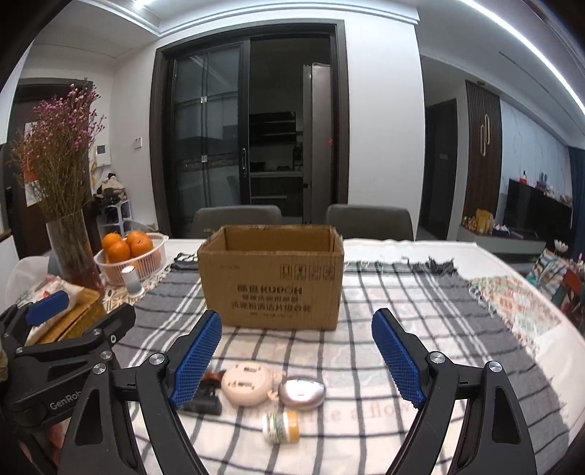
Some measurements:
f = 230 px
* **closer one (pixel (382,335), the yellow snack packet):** No yellow snack packet in this image.
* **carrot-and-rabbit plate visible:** False.
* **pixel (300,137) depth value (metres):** 3.42
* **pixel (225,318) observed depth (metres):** 0.38
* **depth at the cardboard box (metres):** 0.34
